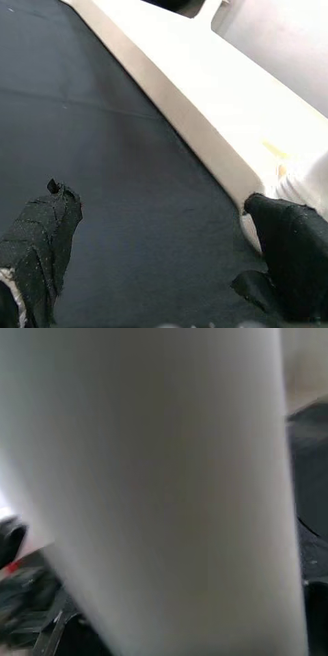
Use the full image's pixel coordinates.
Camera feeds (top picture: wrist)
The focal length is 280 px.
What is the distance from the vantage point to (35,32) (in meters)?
0.293

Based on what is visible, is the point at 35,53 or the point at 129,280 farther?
the point at 35,53

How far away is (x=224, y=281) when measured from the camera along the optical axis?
6.43 inches

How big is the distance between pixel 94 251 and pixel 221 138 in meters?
0.152

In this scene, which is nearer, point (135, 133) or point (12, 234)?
point (12, 234)

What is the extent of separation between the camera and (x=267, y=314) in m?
0.075

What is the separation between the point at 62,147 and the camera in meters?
0.185

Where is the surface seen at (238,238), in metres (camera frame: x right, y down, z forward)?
(0.051, 0.051, 0.197)

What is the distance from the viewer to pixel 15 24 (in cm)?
28.5

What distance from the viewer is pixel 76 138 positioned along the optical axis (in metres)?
0.198

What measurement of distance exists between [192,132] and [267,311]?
7.88 inches

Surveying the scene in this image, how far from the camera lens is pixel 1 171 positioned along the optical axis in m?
0.149

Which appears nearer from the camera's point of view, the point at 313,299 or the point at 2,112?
the point at 313,299

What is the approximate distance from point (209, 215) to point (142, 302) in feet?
0.284

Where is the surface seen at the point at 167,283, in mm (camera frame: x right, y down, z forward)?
(1, 62, 146)

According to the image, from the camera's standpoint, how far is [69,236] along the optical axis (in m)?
0.086

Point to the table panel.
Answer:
(201,102)
